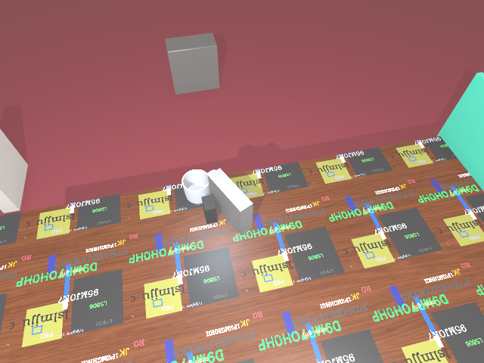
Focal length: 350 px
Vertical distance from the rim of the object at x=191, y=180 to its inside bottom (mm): 64
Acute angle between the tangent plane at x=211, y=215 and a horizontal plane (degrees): 90
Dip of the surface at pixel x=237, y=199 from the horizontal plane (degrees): 0
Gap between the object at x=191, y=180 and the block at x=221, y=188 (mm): 8
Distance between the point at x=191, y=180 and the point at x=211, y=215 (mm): 158
